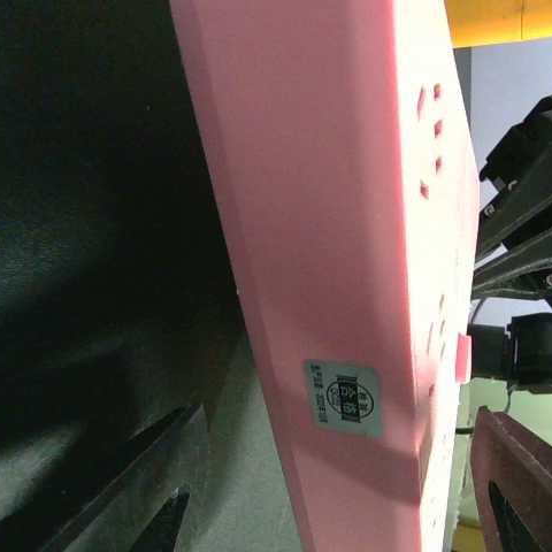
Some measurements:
claw alignment to the small label sticker at (x=343, y=390) (centimetres; positive means left and down): (0, -2)
the small label sticker at (x=343, y=390) depth (from camera) (centimetres): 8
